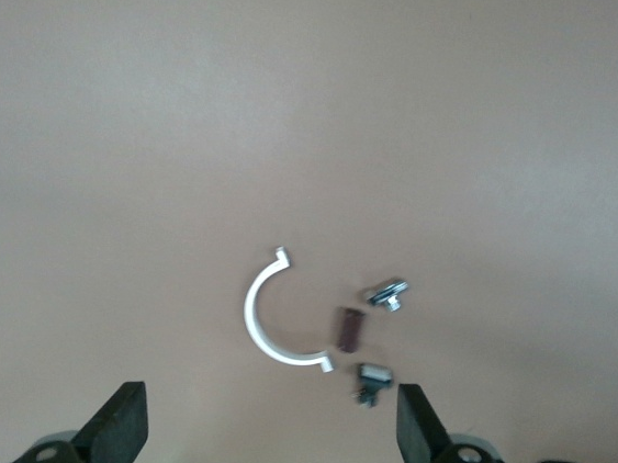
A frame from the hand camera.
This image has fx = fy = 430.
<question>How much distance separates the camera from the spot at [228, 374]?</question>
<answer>approximately 666 mm</answer>
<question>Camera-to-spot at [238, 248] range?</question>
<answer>approximately 635 mm</answer>
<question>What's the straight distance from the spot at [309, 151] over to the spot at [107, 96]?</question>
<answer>approximately 303 mm</answer>
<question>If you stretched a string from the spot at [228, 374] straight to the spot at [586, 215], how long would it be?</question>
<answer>approximately 577 mm</answer>
